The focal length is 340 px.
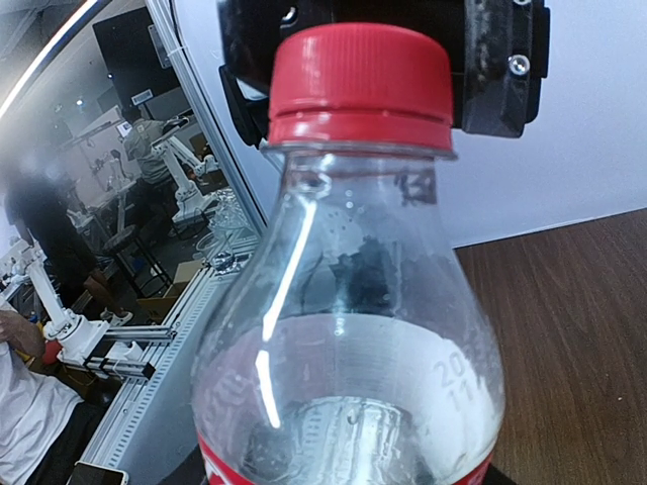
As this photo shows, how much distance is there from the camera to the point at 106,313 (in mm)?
2408

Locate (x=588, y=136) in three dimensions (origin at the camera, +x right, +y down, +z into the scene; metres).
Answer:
(0.488, -0.194, 0.494)

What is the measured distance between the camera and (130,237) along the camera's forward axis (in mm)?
2113

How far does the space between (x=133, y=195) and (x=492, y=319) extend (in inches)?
137.79

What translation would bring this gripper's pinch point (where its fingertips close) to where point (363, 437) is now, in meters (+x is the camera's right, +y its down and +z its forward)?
(0.004, -0.021, -0.040)

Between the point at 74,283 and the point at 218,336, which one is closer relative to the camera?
the point at 218,336

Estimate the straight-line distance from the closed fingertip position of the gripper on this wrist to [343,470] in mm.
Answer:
44

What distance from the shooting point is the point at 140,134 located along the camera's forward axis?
311.0 cm

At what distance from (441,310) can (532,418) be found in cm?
38.3

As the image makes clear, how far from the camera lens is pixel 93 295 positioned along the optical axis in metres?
2.231

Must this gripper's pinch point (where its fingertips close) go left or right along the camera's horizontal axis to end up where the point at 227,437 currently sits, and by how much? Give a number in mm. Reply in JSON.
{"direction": "left", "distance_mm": 21}

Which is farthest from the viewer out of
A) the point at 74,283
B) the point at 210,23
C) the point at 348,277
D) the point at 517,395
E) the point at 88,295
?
the point at 88,295

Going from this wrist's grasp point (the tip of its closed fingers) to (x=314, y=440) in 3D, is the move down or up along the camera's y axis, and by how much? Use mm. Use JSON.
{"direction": "up", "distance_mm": 20}

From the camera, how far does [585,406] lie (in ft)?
0.952

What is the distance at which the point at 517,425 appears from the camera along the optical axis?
316 mm

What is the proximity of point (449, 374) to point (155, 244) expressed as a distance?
3.891m

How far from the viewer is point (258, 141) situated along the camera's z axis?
447 mm

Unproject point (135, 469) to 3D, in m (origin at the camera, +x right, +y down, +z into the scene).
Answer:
(-0.319, 0.380, 0.418)

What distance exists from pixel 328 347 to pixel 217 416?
27 millimetres

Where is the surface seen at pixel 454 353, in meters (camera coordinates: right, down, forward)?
(0.025, 0.022, 0.063)

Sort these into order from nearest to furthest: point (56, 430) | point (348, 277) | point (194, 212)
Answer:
point (348, 277), point (56, 430), point (194, 212)

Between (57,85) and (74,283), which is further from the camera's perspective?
(57,85)

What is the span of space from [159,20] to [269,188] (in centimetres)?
42.1

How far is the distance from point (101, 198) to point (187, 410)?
130.77 inches

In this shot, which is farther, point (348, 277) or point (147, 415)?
point (147, 415)

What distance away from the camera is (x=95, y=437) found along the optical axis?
499mm

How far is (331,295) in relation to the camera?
0.063 m
